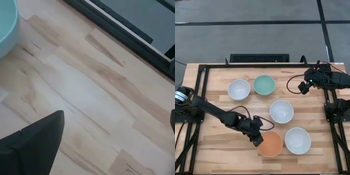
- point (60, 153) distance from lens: 26.4 centimeters
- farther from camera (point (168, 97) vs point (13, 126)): point (168, 97)
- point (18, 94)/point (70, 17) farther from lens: point (70, 17)
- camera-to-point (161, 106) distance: 30.9 centimeters
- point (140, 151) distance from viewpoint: 27.7 centimeters
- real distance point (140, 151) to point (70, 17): 31.3 centimeters
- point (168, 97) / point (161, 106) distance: 2.8 centimeters
